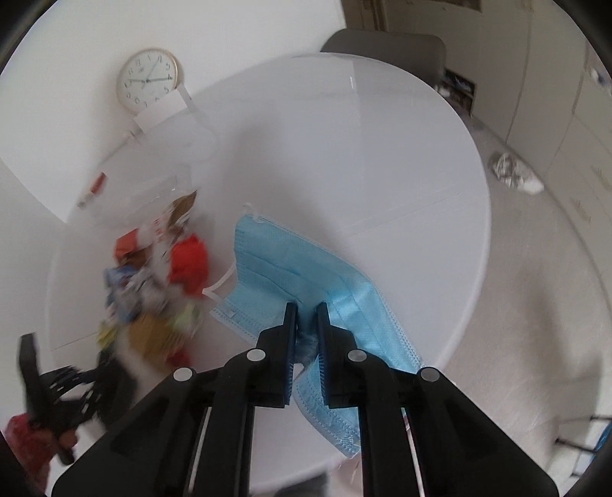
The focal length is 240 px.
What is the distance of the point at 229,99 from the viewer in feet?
1.734

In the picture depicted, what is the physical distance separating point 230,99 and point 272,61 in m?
0.328

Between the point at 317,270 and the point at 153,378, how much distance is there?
25.2 centimetres

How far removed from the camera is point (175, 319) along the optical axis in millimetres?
210

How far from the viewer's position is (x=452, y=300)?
0.189 meters

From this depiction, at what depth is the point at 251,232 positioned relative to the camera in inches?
6.42

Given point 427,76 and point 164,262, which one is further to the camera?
point 427,76

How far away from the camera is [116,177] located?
51.6cm

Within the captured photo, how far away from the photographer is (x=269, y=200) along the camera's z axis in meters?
0.296

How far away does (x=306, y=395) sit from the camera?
120mm

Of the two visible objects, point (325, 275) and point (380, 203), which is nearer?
point (325, 275)

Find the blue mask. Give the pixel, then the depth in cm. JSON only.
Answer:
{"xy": [290, 275], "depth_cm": 13.8}

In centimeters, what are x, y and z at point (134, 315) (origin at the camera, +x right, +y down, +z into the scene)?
(-21.8, 8.1, 23.2)

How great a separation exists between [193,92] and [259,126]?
0.530 m

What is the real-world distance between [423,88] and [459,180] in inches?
11.87

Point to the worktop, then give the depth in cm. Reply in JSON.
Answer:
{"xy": [344, 153], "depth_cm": 31.0}

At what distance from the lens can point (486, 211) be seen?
0.219 meters

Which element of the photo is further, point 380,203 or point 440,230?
point 380,203

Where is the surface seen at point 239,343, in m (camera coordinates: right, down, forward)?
(-0.067, 0.092, 0.215)
